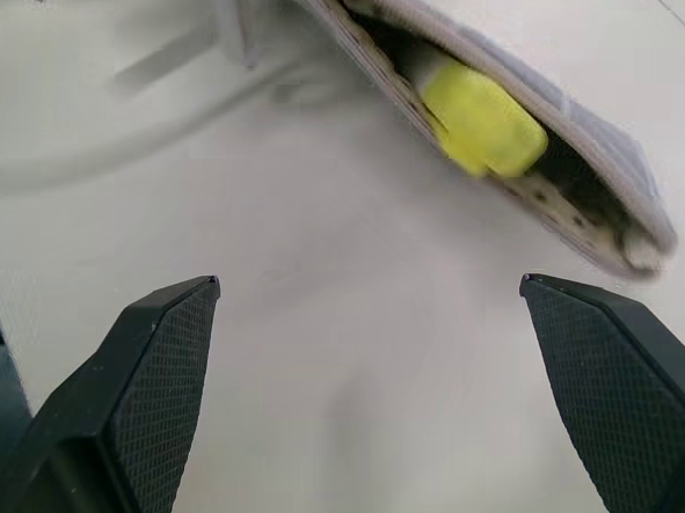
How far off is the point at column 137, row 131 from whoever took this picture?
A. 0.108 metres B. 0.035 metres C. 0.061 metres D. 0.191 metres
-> D
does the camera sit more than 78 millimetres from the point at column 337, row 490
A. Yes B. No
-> A
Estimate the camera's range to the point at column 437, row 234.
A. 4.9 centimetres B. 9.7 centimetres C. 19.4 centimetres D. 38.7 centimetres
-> C
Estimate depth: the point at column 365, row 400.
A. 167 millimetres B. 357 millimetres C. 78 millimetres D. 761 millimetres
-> A
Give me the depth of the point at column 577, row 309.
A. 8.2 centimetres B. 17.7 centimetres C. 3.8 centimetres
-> A
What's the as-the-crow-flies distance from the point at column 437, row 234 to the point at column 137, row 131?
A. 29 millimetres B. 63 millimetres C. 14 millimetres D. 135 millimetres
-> D
